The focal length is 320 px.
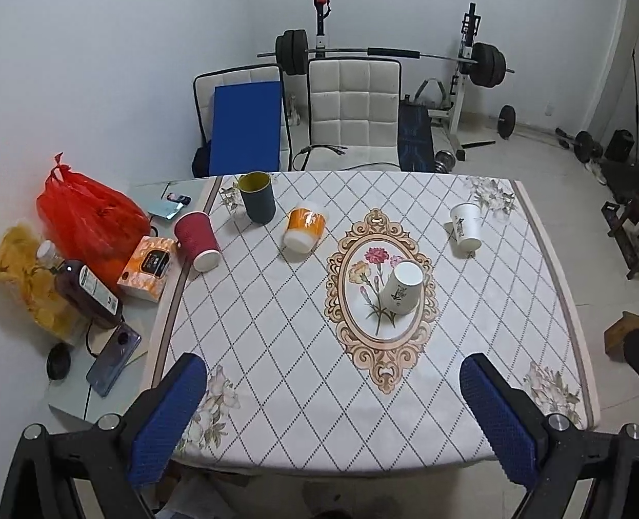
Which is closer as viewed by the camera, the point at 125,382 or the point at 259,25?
the point at 125,382

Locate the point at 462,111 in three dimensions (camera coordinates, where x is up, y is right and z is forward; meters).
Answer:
(1.279, 1.221, 2.289)

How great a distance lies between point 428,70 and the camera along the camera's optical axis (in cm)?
198.5

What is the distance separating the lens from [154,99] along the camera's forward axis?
2.985 ft

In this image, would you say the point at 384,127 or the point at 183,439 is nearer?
the point at 183,439

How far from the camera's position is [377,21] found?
67.94 inches

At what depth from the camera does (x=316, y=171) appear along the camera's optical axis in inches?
32.17

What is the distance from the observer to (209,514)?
766 mm

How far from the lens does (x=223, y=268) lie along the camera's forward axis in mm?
648

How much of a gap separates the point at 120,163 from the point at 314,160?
2.682 feet

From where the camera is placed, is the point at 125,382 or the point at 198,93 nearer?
the point at 125,382

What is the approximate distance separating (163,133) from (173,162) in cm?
13.3

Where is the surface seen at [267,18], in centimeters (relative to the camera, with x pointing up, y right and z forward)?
(171.8, -38.6, 173.2)

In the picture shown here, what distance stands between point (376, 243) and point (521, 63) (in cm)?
244.3

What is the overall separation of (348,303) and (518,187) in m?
0.621

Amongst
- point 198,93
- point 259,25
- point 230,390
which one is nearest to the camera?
point 230,390

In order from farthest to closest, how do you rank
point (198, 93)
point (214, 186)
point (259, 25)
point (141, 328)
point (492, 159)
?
point (492, 159), point (259, 25), point (198, 93), point (214, 186), point (141, 328)

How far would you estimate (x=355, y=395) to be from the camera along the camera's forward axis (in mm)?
479

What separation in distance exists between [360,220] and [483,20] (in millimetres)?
2205

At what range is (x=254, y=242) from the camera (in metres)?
0.685

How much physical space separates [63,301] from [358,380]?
618mm

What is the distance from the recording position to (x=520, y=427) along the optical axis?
0.237 feet

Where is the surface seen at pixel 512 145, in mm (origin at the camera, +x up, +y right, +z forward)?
(977, 1619, 2171)
